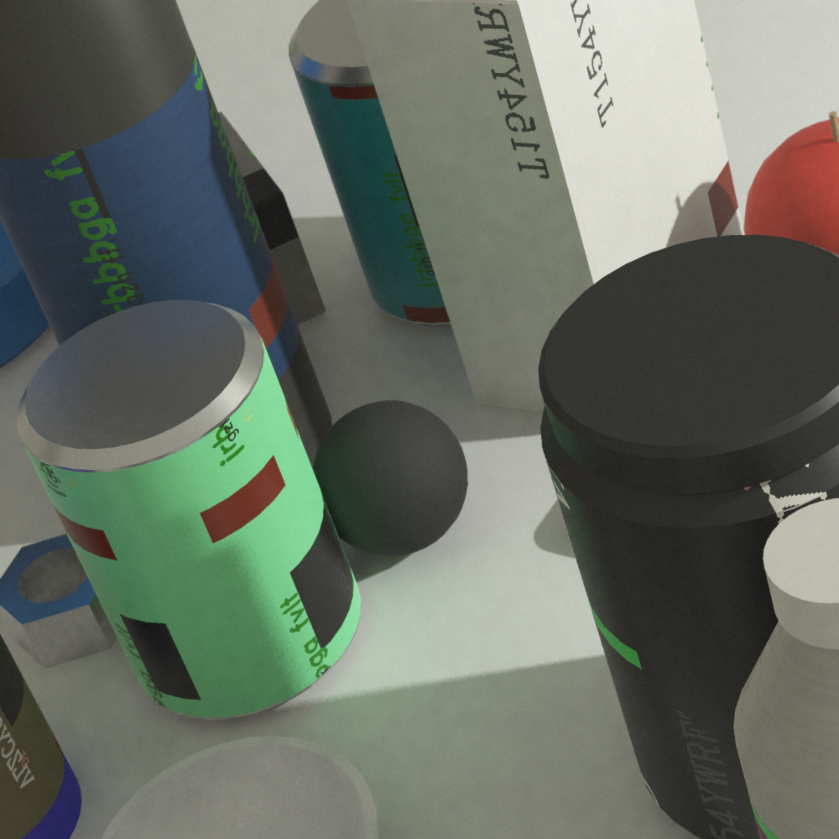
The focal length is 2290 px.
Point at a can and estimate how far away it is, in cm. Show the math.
Pixel: (192, 507)
Edges: (106, 317), (291, 698)
Size in the image = √((291 − 106)² + (698 − 317)²) = 424 px
Real size ≈ 12.6 cm
Depth = focal length × real size / size in the image = 2290 × 12.6 / 424 = 68.1 cm
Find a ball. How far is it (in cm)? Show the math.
Pixel: (391, 477)
Edges: (366, 405), (422, 549)
Size in the image = √((422 − 366)² + (549 − 405)²) = 155 px
Real size ≈ 4.8 cm
Depth = focal length × real size / size in the image = 2290 × 4.8 / 155 = 70.9 cm
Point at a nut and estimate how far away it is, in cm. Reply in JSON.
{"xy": [53, 604], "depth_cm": 72.5}
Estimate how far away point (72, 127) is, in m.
0.672
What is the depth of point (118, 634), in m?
0.688
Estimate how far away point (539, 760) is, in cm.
64.8
